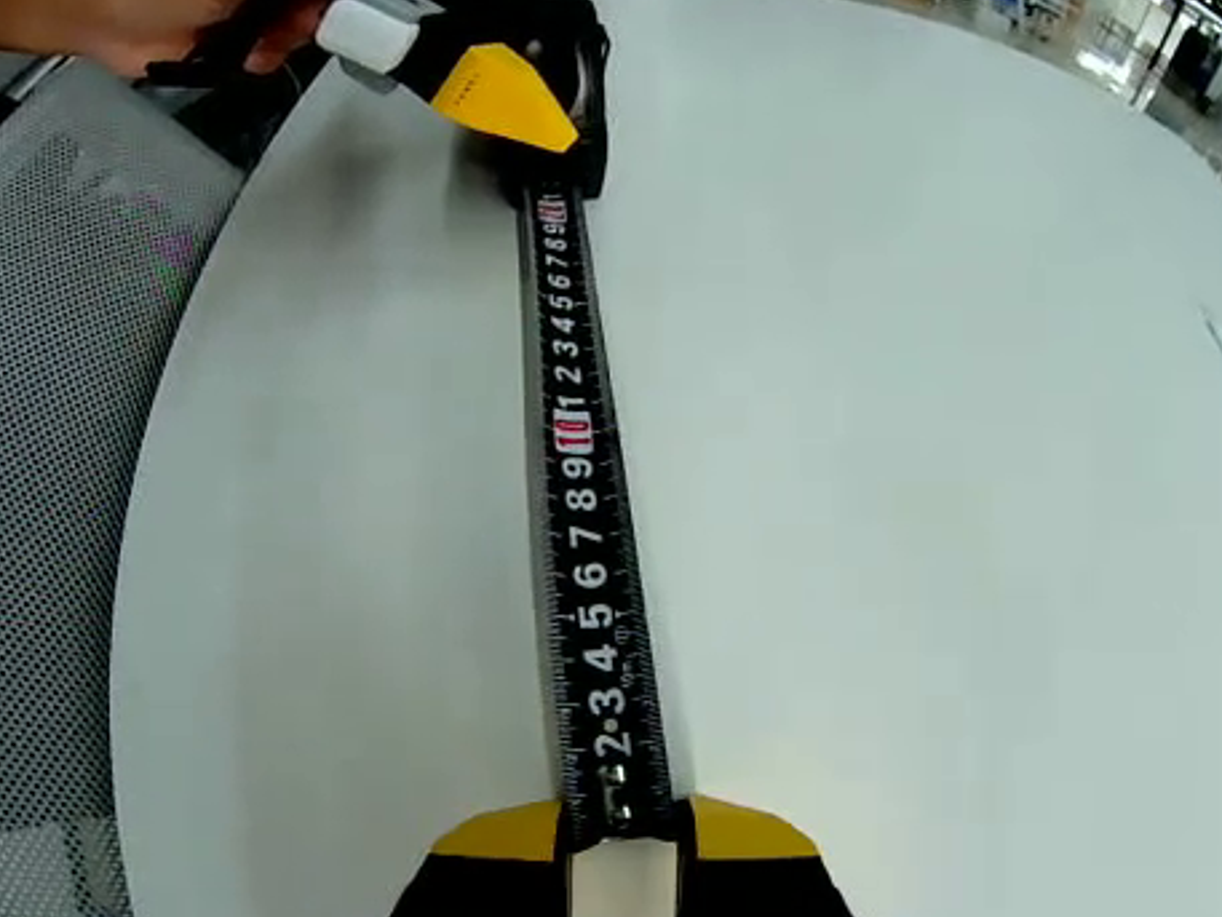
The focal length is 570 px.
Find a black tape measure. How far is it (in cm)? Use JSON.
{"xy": [616, 795], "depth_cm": 10.6}
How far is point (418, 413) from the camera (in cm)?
16.2
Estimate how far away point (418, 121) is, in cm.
22.6
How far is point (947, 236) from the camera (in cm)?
18.9
